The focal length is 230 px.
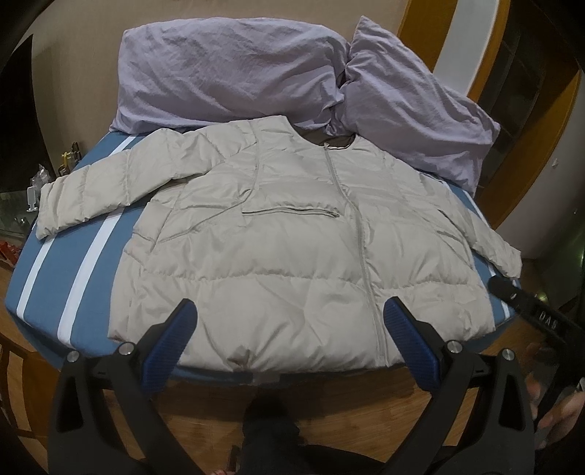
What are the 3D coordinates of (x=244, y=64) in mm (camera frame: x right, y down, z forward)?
(-108, -398, 390)

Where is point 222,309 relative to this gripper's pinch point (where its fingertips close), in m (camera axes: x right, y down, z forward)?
(-0.063, 0.030, 0.061)

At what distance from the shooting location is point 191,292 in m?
0.208

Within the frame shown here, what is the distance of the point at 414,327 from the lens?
7.9 centimetres

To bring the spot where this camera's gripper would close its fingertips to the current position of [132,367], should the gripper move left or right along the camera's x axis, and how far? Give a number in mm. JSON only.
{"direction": "left", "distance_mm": 55}

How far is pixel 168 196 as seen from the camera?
29.3cm

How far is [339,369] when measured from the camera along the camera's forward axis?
18.7 cm

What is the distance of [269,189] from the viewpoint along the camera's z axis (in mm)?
321

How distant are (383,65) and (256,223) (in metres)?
0.536

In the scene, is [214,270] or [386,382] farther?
[386,382]

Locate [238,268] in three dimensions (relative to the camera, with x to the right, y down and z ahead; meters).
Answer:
(-0.054, 0.031, 0.227)

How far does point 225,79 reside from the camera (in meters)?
0.400

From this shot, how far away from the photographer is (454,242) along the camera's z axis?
0.340m

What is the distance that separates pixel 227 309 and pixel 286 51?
21.01 inches

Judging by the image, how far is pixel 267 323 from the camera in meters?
0.183

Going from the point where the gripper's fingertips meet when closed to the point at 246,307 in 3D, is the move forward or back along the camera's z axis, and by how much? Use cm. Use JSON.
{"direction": "forward", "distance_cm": 6.1}

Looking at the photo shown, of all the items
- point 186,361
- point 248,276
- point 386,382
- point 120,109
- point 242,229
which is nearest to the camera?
point 186,361

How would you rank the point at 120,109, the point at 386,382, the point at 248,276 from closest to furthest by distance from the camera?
the point at 248,276 → the point at 120,109 → the point at 386,382

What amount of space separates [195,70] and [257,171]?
0.320 m

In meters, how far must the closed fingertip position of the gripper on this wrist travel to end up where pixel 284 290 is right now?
0.088

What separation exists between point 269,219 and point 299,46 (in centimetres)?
44.1

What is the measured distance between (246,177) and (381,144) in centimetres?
40.6

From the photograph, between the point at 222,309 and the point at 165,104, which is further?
the point at 165,104

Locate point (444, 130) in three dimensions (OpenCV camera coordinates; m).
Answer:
(0.457, -0.323, 0.497)

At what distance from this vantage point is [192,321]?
9.9cm

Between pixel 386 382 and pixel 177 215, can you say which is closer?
pixel 177 215

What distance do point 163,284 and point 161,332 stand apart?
14.8 cm
